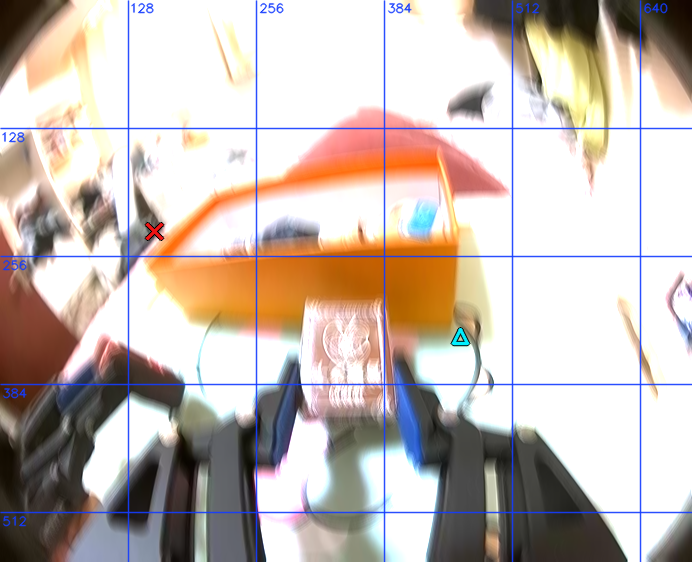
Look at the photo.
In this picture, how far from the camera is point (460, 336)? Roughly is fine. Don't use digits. one hundred forty-eight millimetres
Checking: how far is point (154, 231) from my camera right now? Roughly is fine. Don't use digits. one thousand four hundred eleven millimetres
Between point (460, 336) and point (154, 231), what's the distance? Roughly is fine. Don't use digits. one thousand eight hundred ninety-eight millimetres
